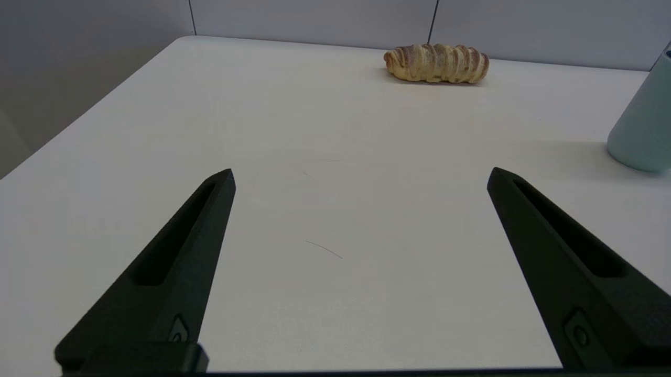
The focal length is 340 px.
Question: For this photo, is the bread or the cup closer to the camera?
1. the bread
2. the cup
Answer: 2.

Question: To pick up the bread, how wide is it across?
1. 0.054 meters
2. 0.105 meters
Answer: 1.

Question: What is the maximum extent of the bread?
1. 0.091 meters
2. 0.149 meters
Answer: 2.

